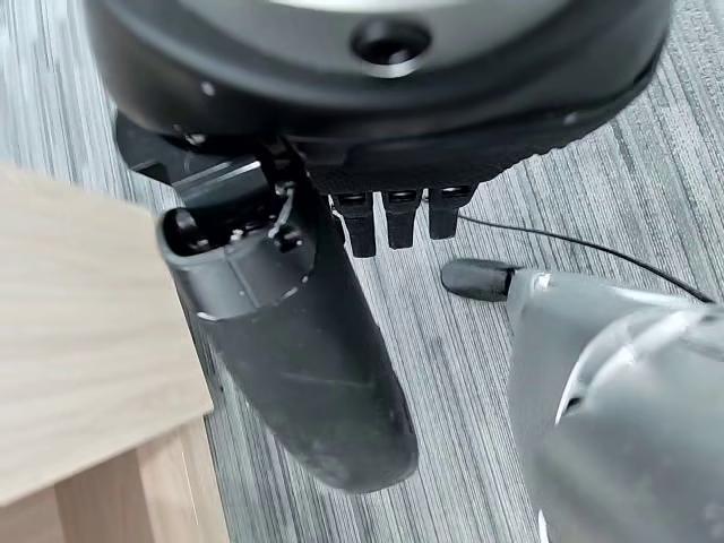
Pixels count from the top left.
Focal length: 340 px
Could you estimate how far the surface at (514,210) is from the camera? 21.9 in
What distance is the surface at (687,425) from the camera at? 4.4 in
camera to the surface at (697,125) distance pls 19.7 in
From where this photo was taken, how far away is the surface at (106,304)? 20.9 in
Can you tell how far the surface at (57,278) is from the camera? 18.5 in
I'd like the distance from the camera to the surface at (501,390). 22.0 in
Can you tell how far the surface at (9,250) is from the camera? 16.7 in
